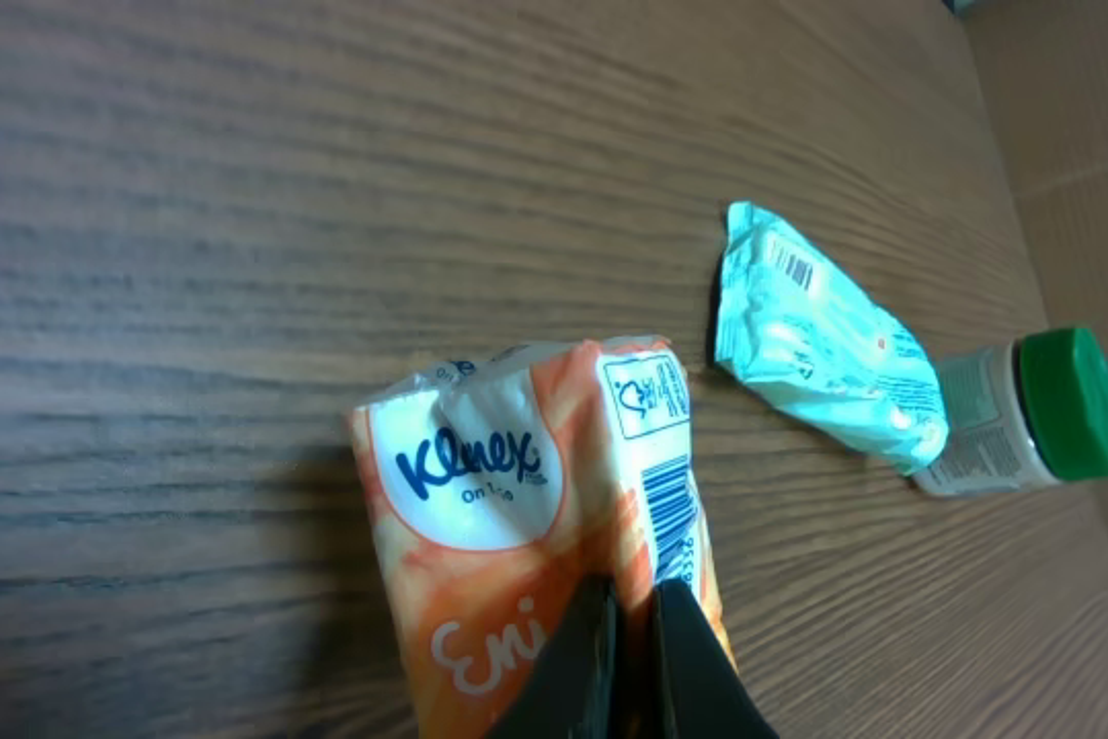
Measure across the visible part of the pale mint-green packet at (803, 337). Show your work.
Physical span ≈ 11.5 cm
Edges: (722, 265), (937, 456)
Apparent span = √((937 - 722)² + (456 - 265)²) = 288 px
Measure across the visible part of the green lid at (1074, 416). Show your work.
Physical span ≈ 6.1 cm
Edges: (1056, 331), (1087, 476)
Apparent span = √((1087 - 1056)² + (476 - 331)²) = 148 px
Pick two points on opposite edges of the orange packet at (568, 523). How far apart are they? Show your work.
Physical span ≈ 4.9 cm
Edges: (382, 566), (697, 495)
Apparent span = √((697 - 382)² + (566 - 495)²) = 323 px
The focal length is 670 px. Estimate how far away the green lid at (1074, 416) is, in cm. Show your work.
Distance from the camera = focal length · physical span / apparent span = 670 · 6.1 / 148 = 27.6 cm
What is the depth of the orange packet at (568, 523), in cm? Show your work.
Distance from the camera = focal length · physical span / apparent span = 670 · 4.9 / 323 = 10.2 cm
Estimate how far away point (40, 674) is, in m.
0.100
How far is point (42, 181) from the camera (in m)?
0.115
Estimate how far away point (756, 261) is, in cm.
24.7
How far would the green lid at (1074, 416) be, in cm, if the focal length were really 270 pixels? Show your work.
Distance from the camera = focal length · physical span / apparent span = 270 · 6.1 / 148 = 11.1 cm
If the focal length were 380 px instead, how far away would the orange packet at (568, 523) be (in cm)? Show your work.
Distance from the camera = focal length · physical span / apparent span = 380 · 4.9 / 323 = 5.8 cm
